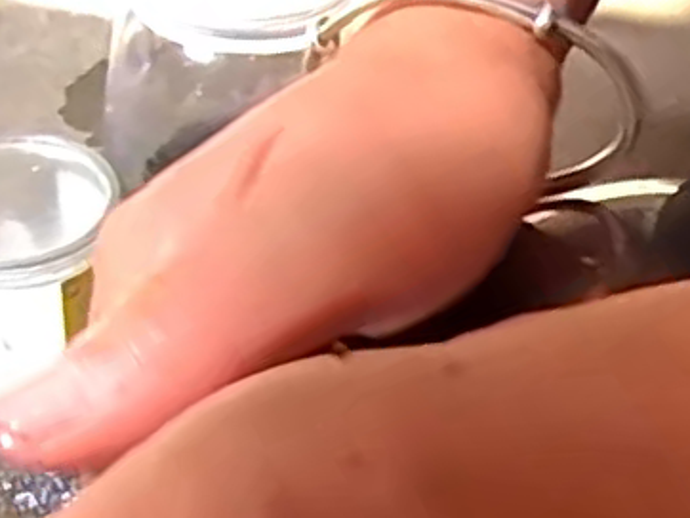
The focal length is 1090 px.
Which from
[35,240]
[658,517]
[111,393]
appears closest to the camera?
[658,517]

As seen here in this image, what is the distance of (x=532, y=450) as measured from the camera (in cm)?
8.3

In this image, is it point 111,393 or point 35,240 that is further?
point 35,240

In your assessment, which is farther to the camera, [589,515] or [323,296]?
[323,296]

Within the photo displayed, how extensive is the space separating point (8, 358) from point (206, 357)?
339 millimetres

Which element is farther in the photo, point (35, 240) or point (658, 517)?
point (35, 240)

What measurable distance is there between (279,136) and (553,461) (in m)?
0.09

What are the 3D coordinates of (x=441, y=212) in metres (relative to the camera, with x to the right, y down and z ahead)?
(0.014, -0.007, 0.158)

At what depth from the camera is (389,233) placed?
15.3cm

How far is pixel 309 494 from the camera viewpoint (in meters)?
0.08

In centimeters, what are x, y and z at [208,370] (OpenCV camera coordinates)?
(-1.8, 1.5, 14.2)

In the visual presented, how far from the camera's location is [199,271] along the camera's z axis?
0.15 metres

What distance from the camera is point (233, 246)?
15.0cm

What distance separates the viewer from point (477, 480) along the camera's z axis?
0.269 feet

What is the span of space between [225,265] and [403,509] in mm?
72

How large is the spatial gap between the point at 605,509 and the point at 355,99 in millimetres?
94

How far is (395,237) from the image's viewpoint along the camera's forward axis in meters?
0.15

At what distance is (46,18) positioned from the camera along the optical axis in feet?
2.26

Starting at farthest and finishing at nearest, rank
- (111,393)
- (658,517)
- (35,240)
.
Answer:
(35,240)
(111,393)
(658,517)

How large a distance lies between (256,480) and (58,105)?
1.908 feet

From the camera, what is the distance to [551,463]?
83 millimetres

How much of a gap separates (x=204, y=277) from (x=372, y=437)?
66mm

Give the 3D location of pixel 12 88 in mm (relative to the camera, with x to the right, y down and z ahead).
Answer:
(-198, -102, 641)
